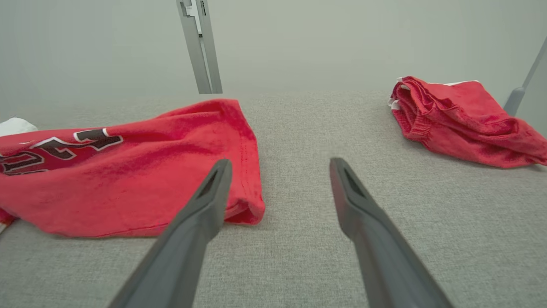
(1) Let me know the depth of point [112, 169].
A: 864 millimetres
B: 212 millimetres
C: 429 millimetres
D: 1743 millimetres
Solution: B: 212 millimetres
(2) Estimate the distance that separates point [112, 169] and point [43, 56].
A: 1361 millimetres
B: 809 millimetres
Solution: B: 809 millimetres
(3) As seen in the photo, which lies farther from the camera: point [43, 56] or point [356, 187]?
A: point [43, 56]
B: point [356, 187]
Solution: A: point [43, 56]
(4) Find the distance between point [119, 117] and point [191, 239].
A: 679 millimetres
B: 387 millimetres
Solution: B: 387 millimetres
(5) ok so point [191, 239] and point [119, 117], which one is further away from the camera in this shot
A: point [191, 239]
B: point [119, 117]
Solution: B: point [119, 117]
